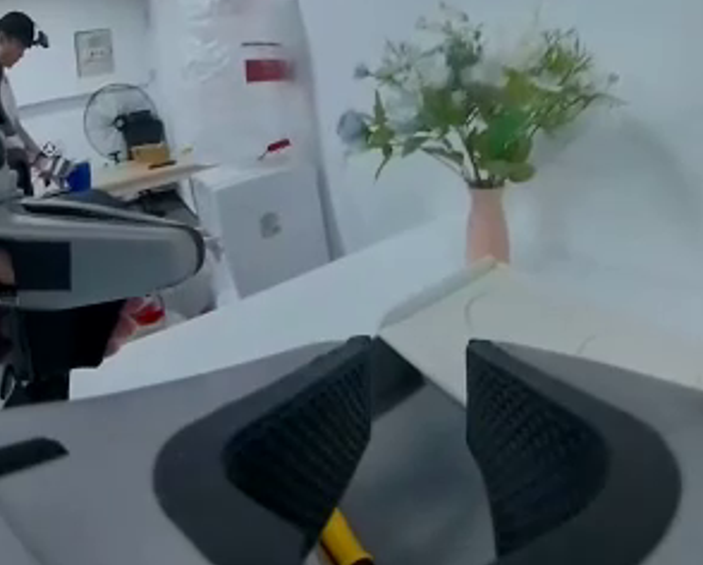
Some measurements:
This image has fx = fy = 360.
the surface at (x=259, y=101) camera distance: 86.8 cm
the surface at (x=620, y=56) depth value: 28.8 cm
farther of the surface at (x=524, y=298) and the surface at (x=163, y=46): The surface at (x=163, y=46)
the surface at (x=522, y=278) depth value: 32.1 cm
camera-to-surface at (x=627, y=262) distance: 40.1 cm
